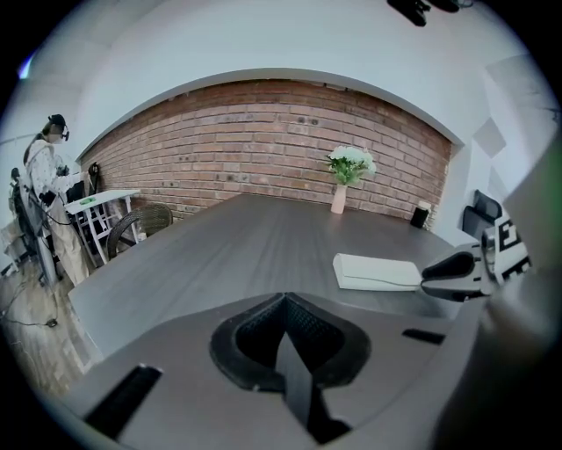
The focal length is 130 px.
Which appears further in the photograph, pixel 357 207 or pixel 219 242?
pixel 357 207

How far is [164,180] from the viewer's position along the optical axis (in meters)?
0.790

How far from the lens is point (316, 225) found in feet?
1.365

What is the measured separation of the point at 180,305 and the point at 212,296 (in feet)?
0.136

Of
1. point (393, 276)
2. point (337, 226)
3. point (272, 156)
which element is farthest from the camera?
point (272, 156)

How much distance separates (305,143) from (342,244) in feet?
1.943

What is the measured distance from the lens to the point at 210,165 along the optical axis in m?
0.732

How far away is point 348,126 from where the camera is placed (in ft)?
1.910

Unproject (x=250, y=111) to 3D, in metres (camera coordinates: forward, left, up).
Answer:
(0.600, 0.184, 0.642)

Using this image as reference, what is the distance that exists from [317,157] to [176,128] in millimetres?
979

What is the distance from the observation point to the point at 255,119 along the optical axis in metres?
0.616

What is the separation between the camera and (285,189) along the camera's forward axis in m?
0.747

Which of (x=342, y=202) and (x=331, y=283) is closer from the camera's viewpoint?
(x=331, y=283)

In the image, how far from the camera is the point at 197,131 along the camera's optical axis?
2.147 feet

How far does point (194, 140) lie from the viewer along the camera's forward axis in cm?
67.6

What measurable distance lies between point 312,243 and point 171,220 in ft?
2.600

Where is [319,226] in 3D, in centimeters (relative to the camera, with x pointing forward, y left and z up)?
(41.0, -11.3, -0.4)

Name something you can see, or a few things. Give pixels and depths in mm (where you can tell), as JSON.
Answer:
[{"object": "case", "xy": [378, 273], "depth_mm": 182}, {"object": "person", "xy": [44, 168]}]
